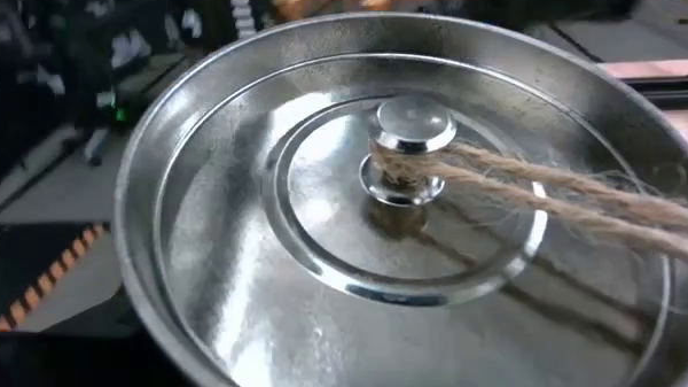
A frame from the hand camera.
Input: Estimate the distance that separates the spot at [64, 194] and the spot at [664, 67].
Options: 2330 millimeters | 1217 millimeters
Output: 2330 millimeters
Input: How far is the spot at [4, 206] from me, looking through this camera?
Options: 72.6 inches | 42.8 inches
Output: 72.6 inches
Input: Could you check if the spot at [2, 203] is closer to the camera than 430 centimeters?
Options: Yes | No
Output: Yes
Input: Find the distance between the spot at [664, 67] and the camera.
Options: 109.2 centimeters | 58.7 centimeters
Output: 58.7 centimeters
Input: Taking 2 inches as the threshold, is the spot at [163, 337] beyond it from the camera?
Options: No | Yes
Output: Yes
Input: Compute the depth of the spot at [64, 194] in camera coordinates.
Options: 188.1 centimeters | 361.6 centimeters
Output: 188.1 centimeters
